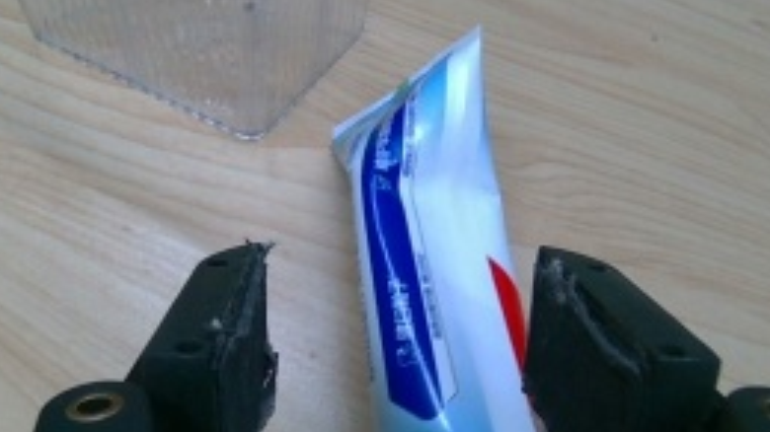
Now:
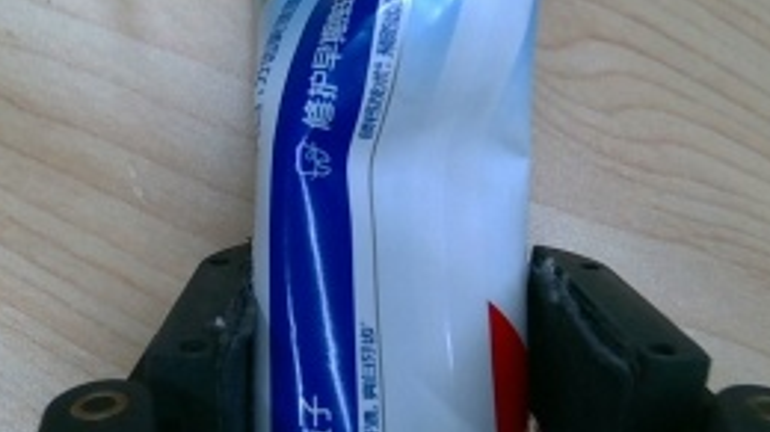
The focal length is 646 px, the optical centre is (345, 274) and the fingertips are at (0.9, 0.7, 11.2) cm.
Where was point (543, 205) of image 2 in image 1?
[529, 246]
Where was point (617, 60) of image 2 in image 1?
[560, 170]
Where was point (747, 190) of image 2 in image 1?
[664, 233]
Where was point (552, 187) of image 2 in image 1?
[533, 237]
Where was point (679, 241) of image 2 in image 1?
[625, 263]
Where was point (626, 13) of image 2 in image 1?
[561, 147]
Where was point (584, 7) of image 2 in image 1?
[534, 146]
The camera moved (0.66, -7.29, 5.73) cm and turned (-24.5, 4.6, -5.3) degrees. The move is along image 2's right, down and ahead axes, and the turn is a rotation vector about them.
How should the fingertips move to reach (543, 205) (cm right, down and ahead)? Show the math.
In image 1: (529, 246)
Lens distortion: small
Without the rotation = (529, 246) rotated by (24.5, -4.6, 5.3) degrees = (506, -33)
Shift in y = -33 - 205 = -238 px
Pixels from centre = -33 - 274 = -307 px
Depth = (focal length * move down - pixels from centre * move ahead) / shift = (646 * (-7.29) - (-307) * 5.73) / (-238) = (-4709.34 - (-1759.11)) / (-238) = -2950.23 / (-238) = 12.4 cm
Right of the camera = (x - centre x) * depth / focal length = (543 - 345) * 12.4 / 646 = 3.8 cm
Down from the camera = (y - centre y) * depth / focal length = (205 - 274) * 12.4 / 646 = -1.3 cm
Offset = (right, down, depth) - fingertips = (3.8, -1.3, 12.4) - (0.9, 0.7, 11.2) = (2.9, -2.0, 1.2) cm
Between the fingers? no
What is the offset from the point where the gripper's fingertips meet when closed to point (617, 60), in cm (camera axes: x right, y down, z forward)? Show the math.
In image 1: (560, 170)
Lens distortion: small
Without the rotation = (560, 170) rotated by (24.5, -4.6, 5.3) degrees = (559, -125)
Shift in y = -125 - 60 = -185 px
Pixels from centre = -125 - 274 = -399 px
Depth = (focal length * move down - pixels from centre * move ahead) / shift = (646 * (-7.29) - (-399) * 5.73) / (-185) = (-4709.34 - (-2286.27)) / (-185) = -2423.07 / (-185) = 13.1 cm
Right of the camera = (x - centre x) * depth / focal length = (617 - 345) * 13.1 / 646 = 5.5 cm
Down from the camera = (y - centre y) * depth / focal length = (60 - 274) * 13.1 / 646 = -4.3 cm
Offset = (right, down, depth) - fingertips = (5.5, -4.3, 13.1) - (0.9, 0.7, 11.2) = (4.6, -5.0, 1.9) cm
Between the fingers? no
